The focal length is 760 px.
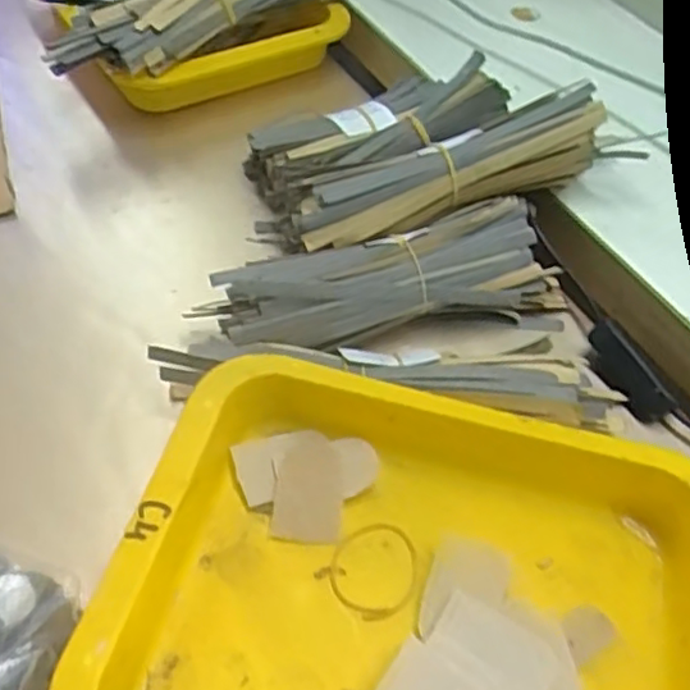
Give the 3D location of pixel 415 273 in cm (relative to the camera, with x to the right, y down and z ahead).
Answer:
(3.9, -4.0, 41.9)

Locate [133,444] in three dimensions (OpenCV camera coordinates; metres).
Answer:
(-0.107, 0.050, 0.382)

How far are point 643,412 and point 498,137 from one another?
7.09 inches

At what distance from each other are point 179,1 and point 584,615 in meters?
0.461

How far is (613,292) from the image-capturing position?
18.22 inches

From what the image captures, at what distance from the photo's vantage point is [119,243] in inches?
18.63

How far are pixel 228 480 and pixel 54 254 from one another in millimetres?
199

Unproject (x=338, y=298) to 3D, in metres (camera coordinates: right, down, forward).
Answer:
(-0.003, -0.025, 0.404)

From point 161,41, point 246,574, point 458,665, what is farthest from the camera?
point 161,41

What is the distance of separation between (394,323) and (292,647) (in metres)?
0.183

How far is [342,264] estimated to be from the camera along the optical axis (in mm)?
415

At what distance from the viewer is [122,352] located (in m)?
0.424

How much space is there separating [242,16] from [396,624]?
0.434 m

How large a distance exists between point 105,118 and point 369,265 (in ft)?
0.878

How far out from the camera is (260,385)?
1.218ft

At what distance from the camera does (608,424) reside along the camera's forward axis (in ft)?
1.257

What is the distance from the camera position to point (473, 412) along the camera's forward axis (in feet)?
1.201

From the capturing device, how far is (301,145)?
1.591 feet

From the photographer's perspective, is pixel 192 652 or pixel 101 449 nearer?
pixel 192 652

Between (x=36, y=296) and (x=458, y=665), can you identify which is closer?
(x=458, y=665)

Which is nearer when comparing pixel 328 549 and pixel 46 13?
pixel 328 549

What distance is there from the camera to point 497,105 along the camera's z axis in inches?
19.38

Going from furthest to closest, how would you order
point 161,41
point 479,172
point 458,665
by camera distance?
point 161,41 > point 479,172 > point 458,665
